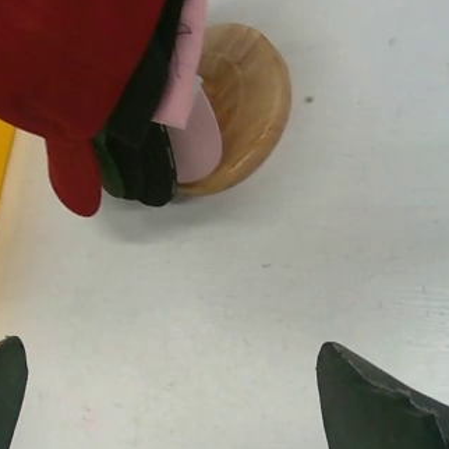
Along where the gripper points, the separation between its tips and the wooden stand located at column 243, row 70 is 35.5 centimetres.
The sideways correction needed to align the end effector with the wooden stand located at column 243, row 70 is 4.6 centimetres right.
